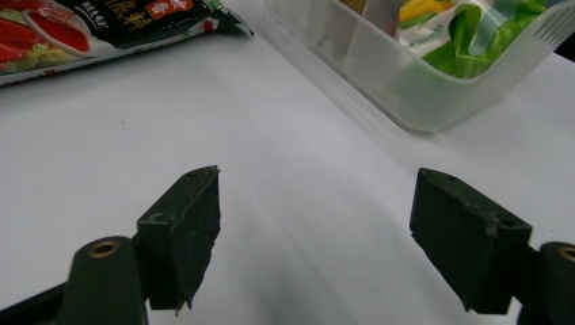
Question: Tell which is farther away: the translucent white bin seen at column 407, row 81 or the spot at pixel column 319, row 69.
Answer: spot at pixel column 319, row 69

Question: Tell which is farther away: the spot at pixel column 362, row 252 or the spot at pixel column 454, row 152.
Answer: spot at pixel column 454, row 152

Question: Tell which is farther away: the spot at pixel column 346, row 88 or the spot at pixel column 278, row 29.
Answer: spot at pixel column 278, row 29

Question: Tell which is farther away: the spot at pixel column 361, row 26 or the spot at pixel column 130, row 252.
Answer: spot at pixel column 361, row 26

Question: How far is the translucent white bin seen at column 407, row 81 away from the spot at pixel column 454, row 152? Give it in meters. No need to be exact.
Answer: 0.06

